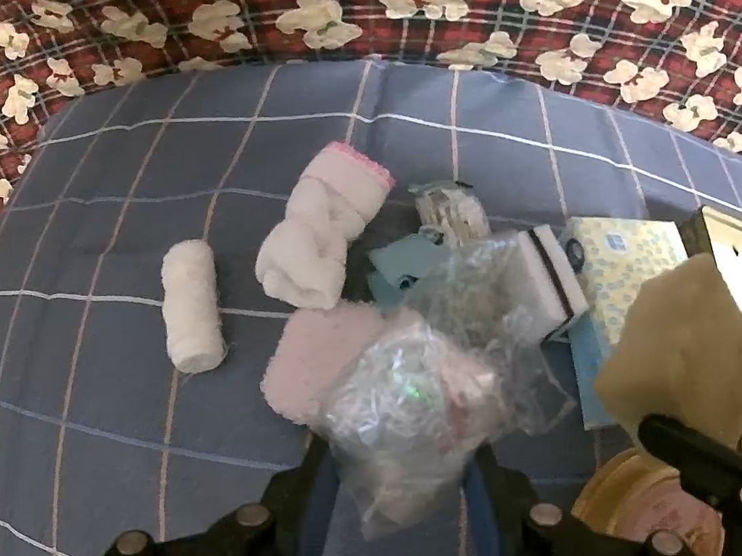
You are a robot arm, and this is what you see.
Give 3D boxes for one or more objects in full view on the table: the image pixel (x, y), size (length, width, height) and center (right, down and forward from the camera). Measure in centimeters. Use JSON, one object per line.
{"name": "white rolled towel", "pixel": [301, 263], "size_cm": [9.6, 5.0, 5.6], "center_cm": [-2.7, -2.4, 24.7]}

